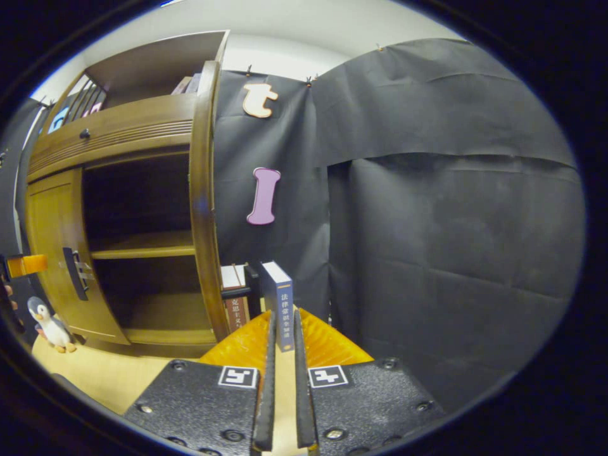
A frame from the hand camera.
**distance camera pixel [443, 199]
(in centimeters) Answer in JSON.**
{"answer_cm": 50.4}

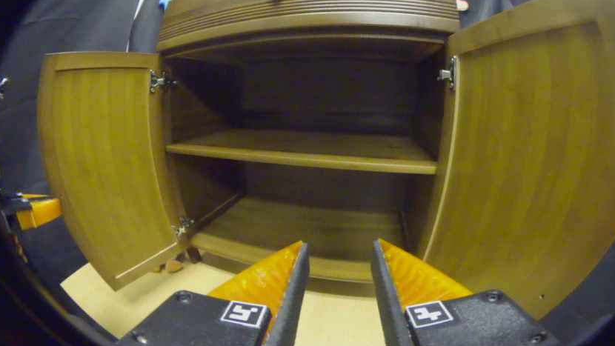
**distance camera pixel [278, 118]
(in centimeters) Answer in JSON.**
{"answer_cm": 65.6}

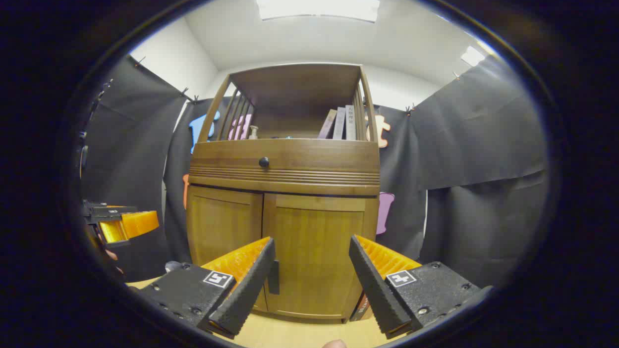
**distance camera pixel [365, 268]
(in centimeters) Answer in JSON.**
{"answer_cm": 9.1}

